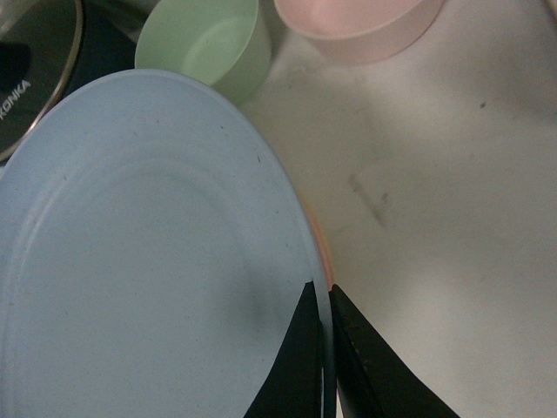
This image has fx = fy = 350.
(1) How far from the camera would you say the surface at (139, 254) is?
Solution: around 15.0 cm
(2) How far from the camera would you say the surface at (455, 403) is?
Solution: around 17.7 cm
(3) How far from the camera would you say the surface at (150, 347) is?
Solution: around 13.8 cm
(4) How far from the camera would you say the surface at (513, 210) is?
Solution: around 18.2 cm
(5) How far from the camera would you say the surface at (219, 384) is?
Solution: around 12.2 cm
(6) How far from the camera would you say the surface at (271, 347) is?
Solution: around 11.7 cm
